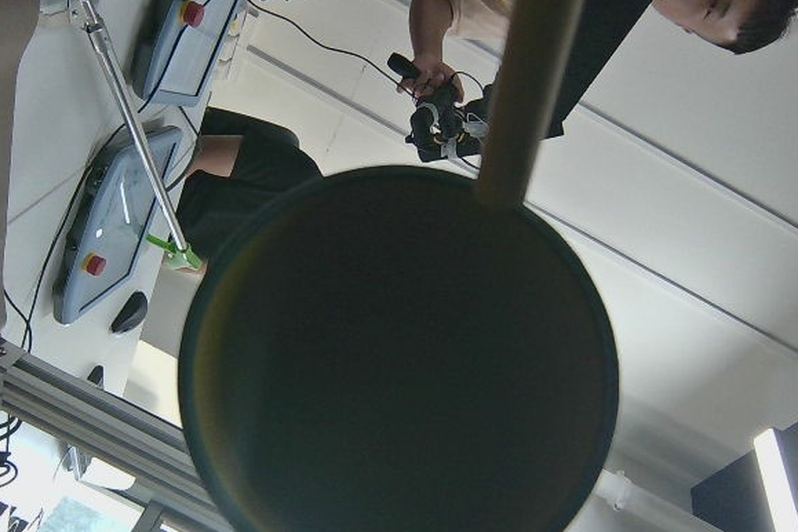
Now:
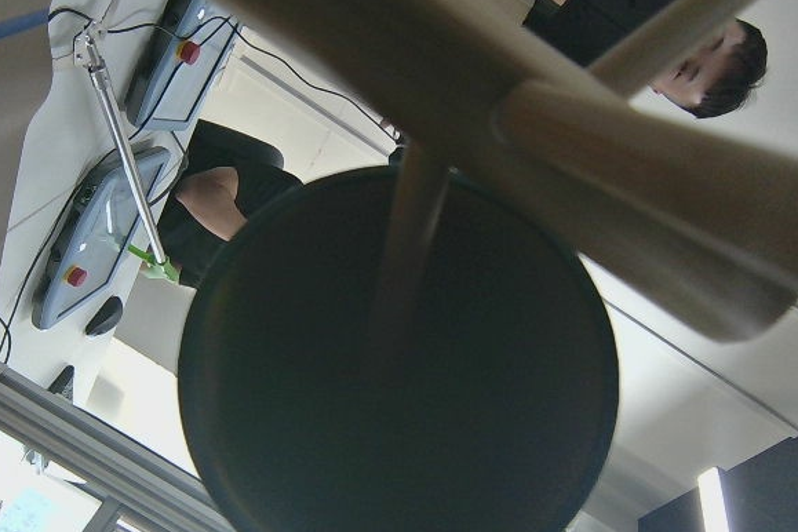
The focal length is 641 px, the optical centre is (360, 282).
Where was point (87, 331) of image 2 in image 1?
[113, 328]
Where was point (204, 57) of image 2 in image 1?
[210, 21]
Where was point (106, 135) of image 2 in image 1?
[113, 110]
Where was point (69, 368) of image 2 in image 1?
[98, 369]
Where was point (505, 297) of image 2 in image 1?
moved
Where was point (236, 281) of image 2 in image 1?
moved
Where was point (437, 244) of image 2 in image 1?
moved
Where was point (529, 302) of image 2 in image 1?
moved
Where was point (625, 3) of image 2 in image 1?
out of view
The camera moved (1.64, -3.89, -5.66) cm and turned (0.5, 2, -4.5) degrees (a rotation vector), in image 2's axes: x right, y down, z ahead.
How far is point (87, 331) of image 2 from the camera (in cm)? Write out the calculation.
In image 1: (113, 328)
Lens distortion: small
Without the rotation = (113, 328) rotated by (-0.5, -2, 4.5) degrees = (84, 314)
Disparity in y = 314 - 331 = -17 px
Pixels from centre = 314 - 282 = 32 px
Depth = (focal length * move down - pixels from centre * move ahead) / disparity = (641 * (-3.89) - 32 * (-5.66)) / (-17) = (-2493.49 - (-181.12)) / (-17) = -2312.37 / (-17) = 136.0 cm
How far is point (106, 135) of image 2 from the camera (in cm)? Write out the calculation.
In image 1: (113, 110)
Lens distortion: small
Without the rotation = (113, 110) rotated by (-0.5, -2, 4.5) degrees = (102, 94)
Disparity in y = 94 - 135 = -41 px
Pixels from centre = 94 - 282 = -188 px
Depth = (focal length * move down - pixels from centre * move ahead) / disparity = (641 * (-3.89) - (-188) * (-5.66)) / (-41) = (-2493.49 - 1064.08) / (-41) = -3557.57 / (-41) = 86.8 cm
